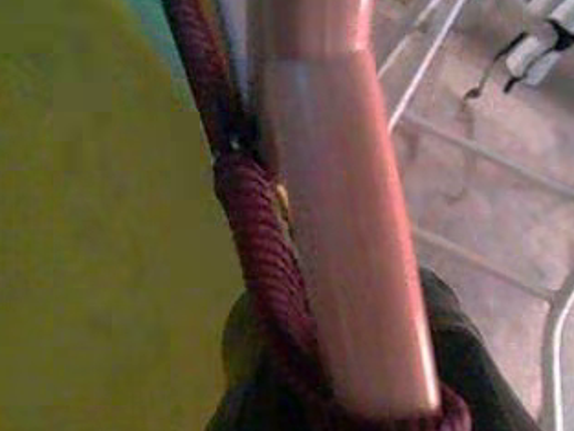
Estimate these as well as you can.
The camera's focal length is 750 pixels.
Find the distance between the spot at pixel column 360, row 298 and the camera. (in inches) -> The spot at pixel column 360, row 298 sits about 2.2 in away.
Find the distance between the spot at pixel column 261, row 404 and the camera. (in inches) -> The spot at pixel column 261, row 404 sits about 2.5 in away.
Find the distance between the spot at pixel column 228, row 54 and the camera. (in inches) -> The spot at pixel column 228, row 54 sits about 2.9 in away.
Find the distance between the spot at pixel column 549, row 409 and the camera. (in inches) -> The spot at pixel column 549, row 409 sits about 38.8 in away.
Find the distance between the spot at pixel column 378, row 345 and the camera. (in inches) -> The spot at pixel column 378, row 345 sits about 2.2 in away.
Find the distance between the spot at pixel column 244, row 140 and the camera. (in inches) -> The spot at pixel column 244, row 140 sits about 2.7 in away.
